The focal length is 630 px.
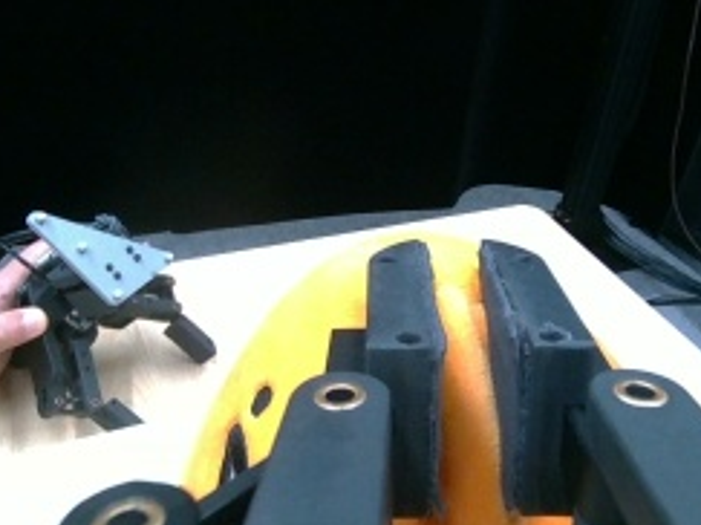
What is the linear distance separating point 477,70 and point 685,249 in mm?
776

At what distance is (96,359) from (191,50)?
0.916 m

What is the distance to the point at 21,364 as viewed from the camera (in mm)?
487

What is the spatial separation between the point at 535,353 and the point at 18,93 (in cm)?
136.1

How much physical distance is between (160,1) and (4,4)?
261 mm

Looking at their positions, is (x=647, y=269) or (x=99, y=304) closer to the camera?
(x=99, y=304)

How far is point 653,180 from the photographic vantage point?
5.527ft

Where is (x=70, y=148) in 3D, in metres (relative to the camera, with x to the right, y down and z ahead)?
(-0.564, -0.232, 1.309)

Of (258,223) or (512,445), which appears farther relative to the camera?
(258,223)

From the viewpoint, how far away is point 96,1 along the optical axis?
1173mm

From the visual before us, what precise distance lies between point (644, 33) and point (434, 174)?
0.619 m

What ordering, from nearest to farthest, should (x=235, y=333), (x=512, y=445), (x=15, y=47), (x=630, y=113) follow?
1. (x=512, y=445)
2. (x=235, y=333)
3. (x=15, y=47)
4. (x=630, y=113)

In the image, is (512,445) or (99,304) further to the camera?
(99,304)

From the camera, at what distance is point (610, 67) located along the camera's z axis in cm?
150.8

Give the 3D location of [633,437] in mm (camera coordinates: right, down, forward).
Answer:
(28, 17, 61)

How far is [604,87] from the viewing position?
1.541m

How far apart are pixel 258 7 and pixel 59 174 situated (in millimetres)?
535

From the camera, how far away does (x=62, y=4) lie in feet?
3.807

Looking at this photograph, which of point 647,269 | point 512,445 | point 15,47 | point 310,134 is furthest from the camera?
point 647,269

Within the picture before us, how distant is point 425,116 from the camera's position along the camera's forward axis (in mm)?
1529

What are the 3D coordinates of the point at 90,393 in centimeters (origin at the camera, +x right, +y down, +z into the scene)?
(-16.6, 8.4, 41.8)

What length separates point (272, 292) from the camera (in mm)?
579

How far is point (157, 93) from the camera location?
1.294 metres
